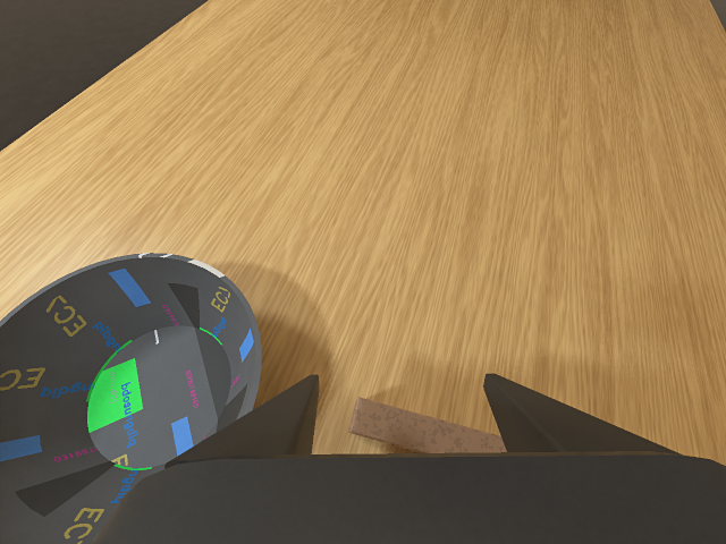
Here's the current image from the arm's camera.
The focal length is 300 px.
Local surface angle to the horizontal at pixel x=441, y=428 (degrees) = 1
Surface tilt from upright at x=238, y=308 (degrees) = 25
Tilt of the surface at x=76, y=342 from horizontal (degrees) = 57
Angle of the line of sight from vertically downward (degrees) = 28
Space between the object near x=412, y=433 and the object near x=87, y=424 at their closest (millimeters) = 44
